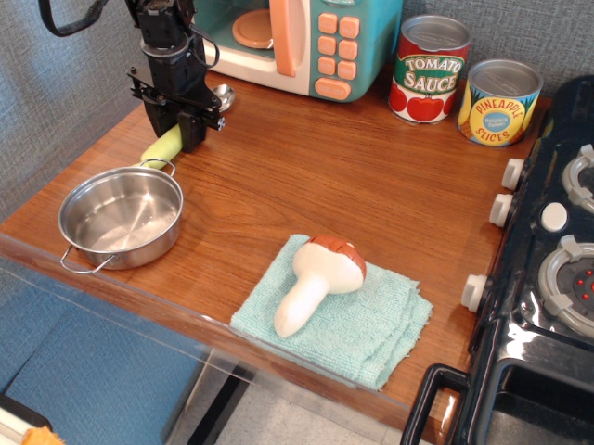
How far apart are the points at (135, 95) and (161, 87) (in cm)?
5.2
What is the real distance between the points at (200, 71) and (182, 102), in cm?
3.3
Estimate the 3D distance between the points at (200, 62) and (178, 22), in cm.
5.2
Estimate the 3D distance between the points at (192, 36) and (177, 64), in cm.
2.8
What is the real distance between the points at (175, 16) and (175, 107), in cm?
9.0
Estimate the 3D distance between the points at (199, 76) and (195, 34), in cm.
4.1
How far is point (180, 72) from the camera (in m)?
0.495
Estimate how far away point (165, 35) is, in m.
0.465
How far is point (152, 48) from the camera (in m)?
0.475
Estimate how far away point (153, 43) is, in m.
0.471
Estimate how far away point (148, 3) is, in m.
0.457
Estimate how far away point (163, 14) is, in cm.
45.1
